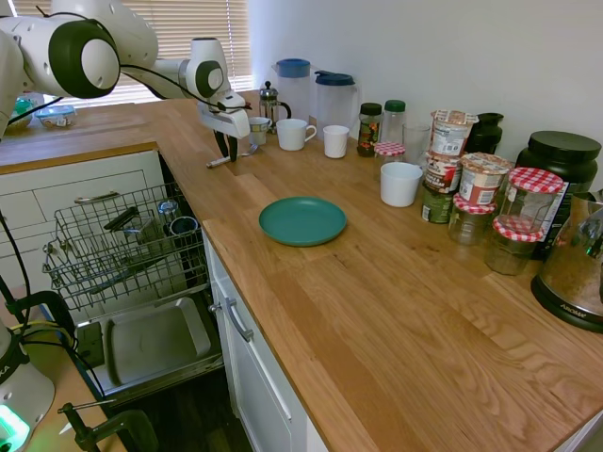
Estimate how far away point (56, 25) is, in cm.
51.5
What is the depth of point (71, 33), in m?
0.504
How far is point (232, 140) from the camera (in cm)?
108.0
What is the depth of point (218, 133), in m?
1.114
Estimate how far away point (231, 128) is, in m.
1.034
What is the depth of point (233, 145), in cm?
109.3
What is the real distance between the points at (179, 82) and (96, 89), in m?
0.376
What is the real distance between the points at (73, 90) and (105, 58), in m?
0.065
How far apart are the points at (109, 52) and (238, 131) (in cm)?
48.8
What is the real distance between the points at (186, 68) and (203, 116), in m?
0.238
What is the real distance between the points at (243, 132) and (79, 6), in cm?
50.0
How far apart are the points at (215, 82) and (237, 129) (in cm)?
13.8
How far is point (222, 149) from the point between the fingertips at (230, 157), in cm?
3.5
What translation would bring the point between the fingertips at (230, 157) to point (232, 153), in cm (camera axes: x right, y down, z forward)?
1.3, -0.4, -3.9
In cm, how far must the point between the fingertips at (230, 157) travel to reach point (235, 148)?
5.9
